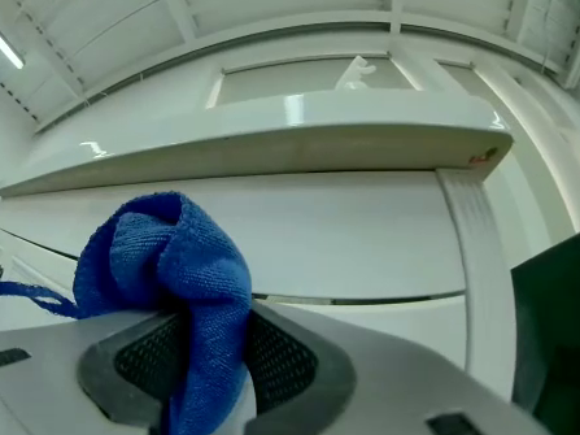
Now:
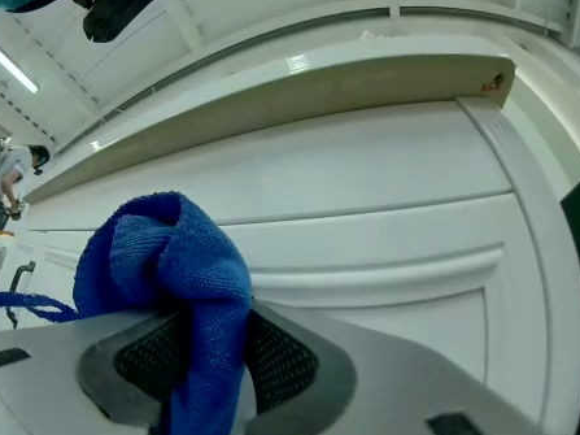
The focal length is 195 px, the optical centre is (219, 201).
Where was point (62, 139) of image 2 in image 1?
[44, 118]
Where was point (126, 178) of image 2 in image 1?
[88, 202]
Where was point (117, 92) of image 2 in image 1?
[104, 75]
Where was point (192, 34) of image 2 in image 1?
[188, 24]
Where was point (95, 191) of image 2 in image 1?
[60, 207]
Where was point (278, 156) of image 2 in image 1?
[228, 218]
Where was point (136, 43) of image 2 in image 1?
[129, 27]
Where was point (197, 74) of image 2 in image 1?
[188, 66]
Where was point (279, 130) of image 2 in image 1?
[236, 184]
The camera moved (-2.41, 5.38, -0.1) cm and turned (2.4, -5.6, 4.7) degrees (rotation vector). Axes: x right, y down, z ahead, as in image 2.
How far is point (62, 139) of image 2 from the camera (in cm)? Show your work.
Same point in image 1: (44, 118)
Lens distortion: too large to triangulate
Depth by eye ~ 336.9 cm
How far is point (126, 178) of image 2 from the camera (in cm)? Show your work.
Same point in image 1: (88, 202)
Lens distortion: too large to triangulate
Depth by eye ~ 24.4 cm
